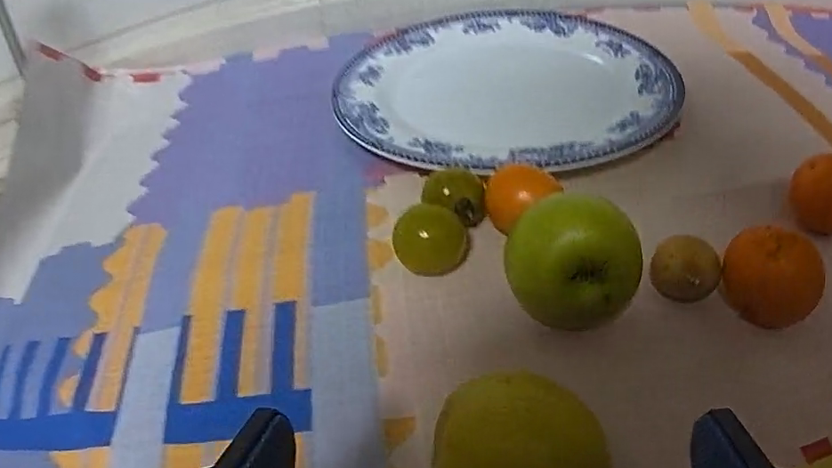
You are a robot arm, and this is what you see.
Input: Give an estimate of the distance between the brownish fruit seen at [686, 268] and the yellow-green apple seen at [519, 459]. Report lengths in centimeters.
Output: 11.1
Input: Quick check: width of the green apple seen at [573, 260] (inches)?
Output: 1.9
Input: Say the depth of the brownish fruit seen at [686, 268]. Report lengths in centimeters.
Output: 19.9
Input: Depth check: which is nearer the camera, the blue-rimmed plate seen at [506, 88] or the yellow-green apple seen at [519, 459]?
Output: yellow-green apple
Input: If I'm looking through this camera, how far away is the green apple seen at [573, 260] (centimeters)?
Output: 17.8
